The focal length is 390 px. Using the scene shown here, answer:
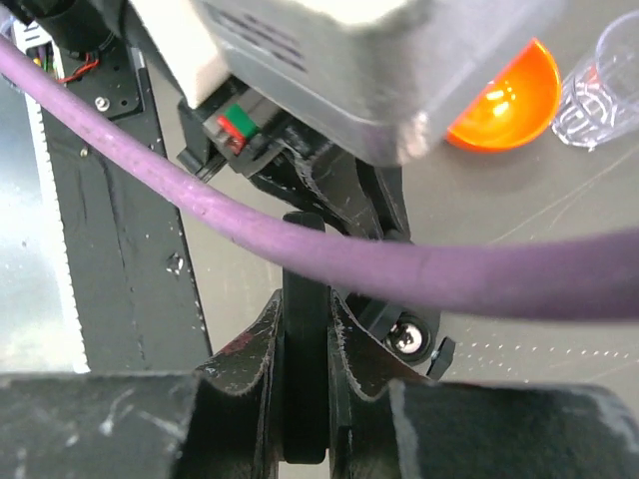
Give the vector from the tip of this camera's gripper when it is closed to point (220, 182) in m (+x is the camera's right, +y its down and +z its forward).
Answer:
(-0.094, -0.080, 0.237)

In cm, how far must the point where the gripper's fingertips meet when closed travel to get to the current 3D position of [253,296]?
23.2

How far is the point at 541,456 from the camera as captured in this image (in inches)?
1.21

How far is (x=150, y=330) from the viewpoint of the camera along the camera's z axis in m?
0.367

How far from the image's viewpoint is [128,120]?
39.8 cm

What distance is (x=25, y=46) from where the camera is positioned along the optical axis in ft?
1.362

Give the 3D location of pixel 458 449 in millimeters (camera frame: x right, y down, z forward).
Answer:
(11, 17, 31)

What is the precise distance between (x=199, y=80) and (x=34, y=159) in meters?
0.414

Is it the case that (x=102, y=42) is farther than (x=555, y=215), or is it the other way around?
(x=102, y=42)

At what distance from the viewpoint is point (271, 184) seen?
16.5 centimetres

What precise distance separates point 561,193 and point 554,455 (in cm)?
40.5

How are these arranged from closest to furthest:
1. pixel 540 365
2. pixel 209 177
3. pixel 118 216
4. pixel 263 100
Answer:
pixel 263 100 < pixel 209 177 < pixel 540 365 < pixel 118 216

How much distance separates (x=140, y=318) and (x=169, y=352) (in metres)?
0.043

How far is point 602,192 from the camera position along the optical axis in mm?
368

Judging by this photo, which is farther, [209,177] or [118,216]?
[118,216]

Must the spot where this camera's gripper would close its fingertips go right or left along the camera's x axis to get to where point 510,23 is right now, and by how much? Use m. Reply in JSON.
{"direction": "right", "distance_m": 0.025}

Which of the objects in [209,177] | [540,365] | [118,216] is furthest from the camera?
[118,216]

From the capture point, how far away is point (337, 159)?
112 millimetres

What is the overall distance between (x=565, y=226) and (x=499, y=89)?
14.2 centimetres

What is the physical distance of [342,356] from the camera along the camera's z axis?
0.084 meters

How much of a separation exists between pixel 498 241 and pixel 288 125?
12.92 inches

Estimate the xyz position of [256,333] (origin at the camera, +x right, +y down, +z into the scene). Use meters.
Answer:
(-0.016, 0.023, 0.099)

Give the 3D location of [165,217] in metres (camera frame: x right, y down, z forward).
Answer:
(-0.151, -0.025, 0.383)

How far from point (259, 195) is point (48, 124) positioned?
0.761ft

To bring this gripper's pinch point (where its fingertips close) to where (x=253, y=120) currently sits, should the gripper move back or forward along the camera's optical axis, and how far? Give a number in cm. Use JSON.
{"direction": "back", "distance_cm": 6.1}

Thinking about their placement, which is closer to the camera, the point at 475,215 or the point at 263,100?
the point at 263,100

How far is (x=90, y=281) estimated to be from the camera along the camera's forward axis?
0.374 m
